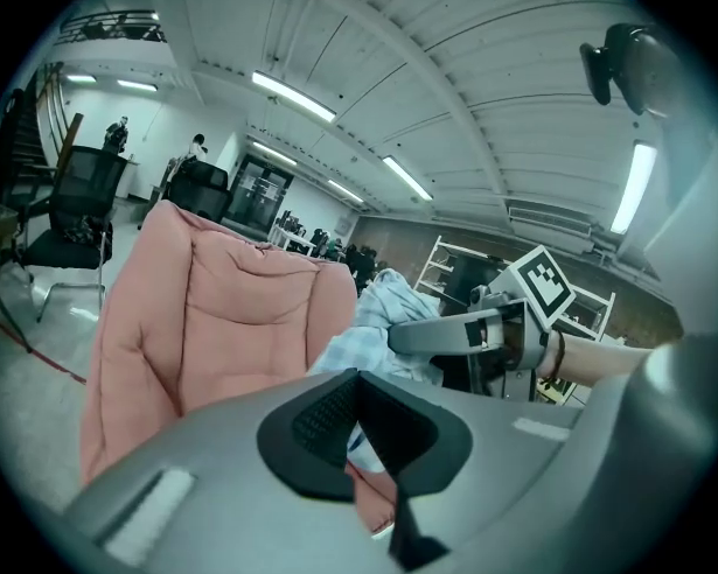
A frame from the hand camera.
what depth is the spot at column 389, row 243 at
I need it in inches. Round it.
Depth: 193 in.
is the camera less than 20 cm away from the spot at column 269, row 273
Nope.
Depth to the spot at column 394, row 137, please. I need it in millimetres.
Roughly 2393 mm.
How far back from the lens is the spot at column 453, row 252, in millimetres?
Roughly 3421 mm from the viewpoint.
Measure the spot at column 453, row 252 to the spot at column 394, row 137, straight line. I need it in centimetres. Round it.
Around 248 cm, point to point.
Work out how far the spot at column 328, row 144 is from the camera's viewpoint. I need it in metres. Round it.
Around 3.29 m.
